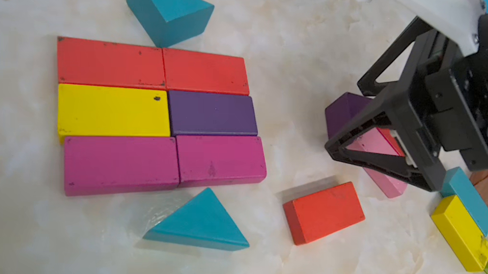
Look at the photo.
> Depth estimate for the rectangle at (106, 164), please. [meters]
0.180 m or so.
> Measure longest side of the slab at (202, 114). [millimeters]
Probably 59 mm.
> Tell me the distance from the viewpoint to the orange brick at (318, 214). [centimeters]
I'd estimate 23.3 cm.
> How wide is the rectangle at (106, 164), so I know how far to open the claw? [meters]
Around 0.030 m across.
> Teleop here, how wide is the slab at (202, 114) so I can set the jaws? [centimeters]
Just about 2.8 cm.
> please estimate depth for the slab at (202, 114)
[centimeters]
Depth: 21.7 cm.
